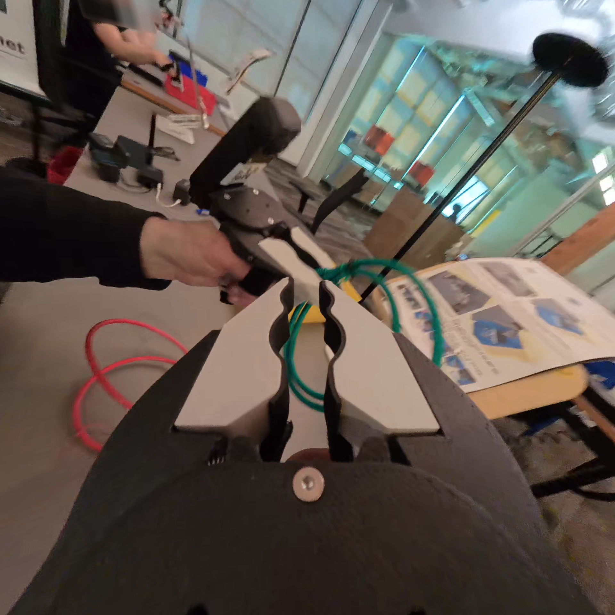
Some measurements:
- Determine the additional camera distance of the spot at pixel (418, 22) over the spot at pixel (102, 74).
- That's about 1.93 m.
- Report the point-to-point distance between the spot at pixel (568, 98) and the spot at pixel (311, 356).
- Roughly 3.95 m in a straight line.
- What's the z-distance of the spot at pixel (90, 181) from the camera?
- Roughly 0.67 m from the viewpoint.
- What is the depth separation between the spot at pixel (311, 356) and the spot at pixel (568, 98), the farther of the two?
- 2.00 m, approximately.
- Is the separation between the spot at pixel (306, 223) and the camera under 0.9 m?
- nope
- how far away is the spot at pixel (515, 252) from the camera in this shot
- I'd estimate 3.42 m.
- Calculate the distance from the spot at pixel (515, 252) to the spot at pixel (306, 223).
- Just about 3.32 m.
